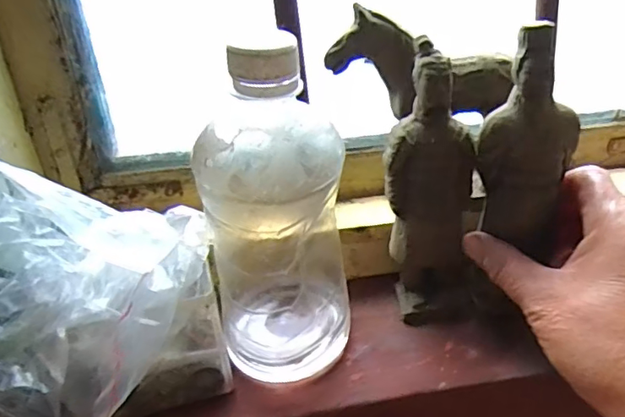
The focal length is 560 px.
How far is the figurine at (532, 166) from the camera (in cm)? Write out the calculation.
Edges: (554, 28), (478, 307)
Actual size ~ 15.1 cm
Size in the image = sqrt((554 - 478)**2 + (307 - 28)**2) = 289 px
Depth = focal length * actual size / size in the image = 560 * 15.1 / 289 = 29.3 cm
